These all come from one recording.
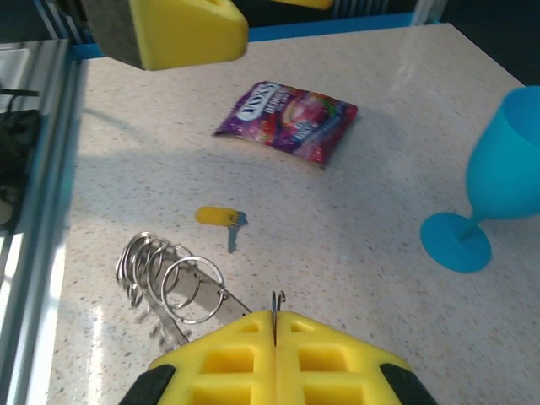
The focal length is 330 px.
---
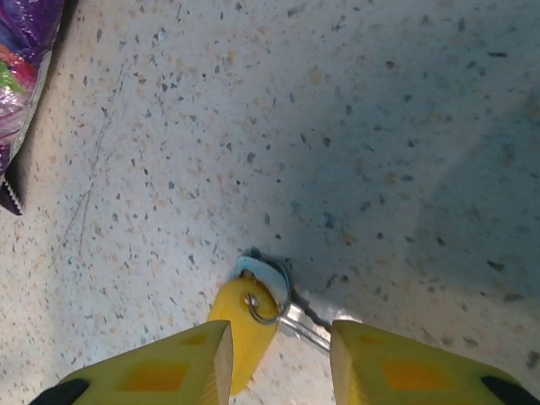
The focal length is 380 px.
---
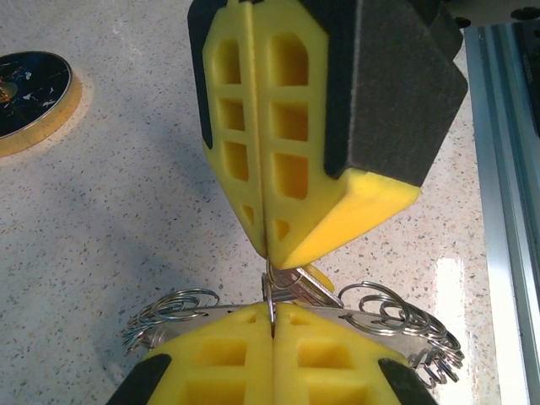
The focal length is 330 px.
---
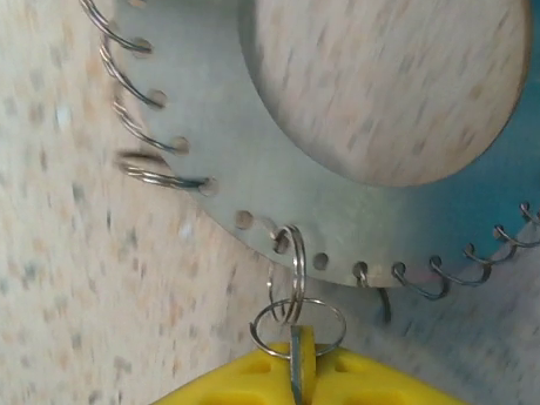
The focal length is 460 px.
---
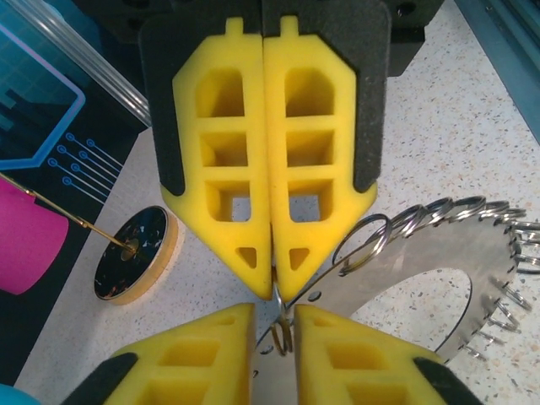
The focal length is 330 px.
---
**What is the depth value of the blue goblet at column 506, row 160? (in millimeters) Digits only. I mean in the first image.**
233

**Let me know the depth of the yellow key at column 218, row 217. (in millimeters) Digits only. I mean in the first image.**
368

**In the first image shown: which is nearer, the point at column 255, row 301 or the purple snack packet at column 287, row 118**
point at column 255, row 301

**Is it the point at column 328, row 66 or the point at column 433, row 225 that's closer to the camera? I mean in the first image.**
point at column 433, row 225

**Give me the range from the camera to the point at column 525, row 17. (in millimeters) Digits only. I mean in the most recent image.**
334

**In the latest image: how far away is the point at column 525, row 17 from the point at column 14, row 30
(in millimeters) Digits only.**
839

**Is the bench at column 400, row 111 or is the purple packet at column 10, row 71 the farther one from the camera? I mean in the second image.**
purple packet

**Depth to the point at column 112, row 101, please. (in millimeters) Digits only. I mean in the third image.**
366

